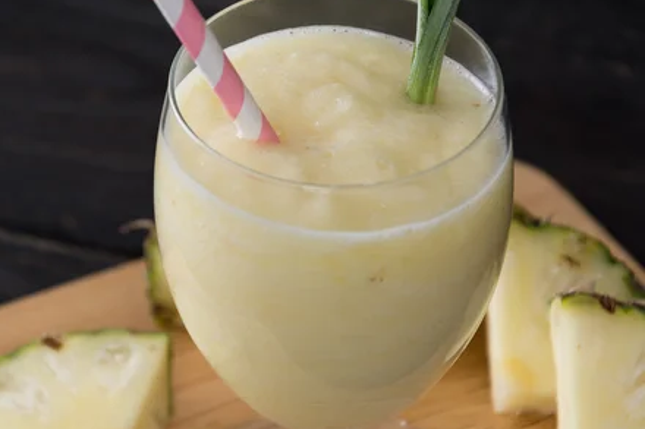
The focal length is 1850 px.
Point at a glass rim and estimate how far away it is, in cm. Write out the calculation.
Position in the image: (339, 186)
Edge pixels: (169, 98), (503, 95)
Size in pixels = √((503 − 169)² + (98 − 95)²) = 334 px
Actual size ≈ 6.6 cm
Depth = focal length × actual size / size in pixels = 1850 × 6.6 / 334 = 36.6 cm
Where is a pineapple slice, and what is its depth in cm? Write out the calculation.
Position in the image: (529, 305)
Edge pixels: (500, 412), (570, 229)
Size in pixels = √((570 − 500)² + (412 − 229)²) = 196 px
Actual size ≈ 4.7 cm
Depth = focal length × actual size / size in pixels = 1850 × 4.7 / 196 = 44.4 cm
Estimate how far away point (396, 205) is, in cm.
34.6
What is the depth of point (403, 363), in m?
0.37
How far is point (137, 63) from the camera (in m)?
0.57
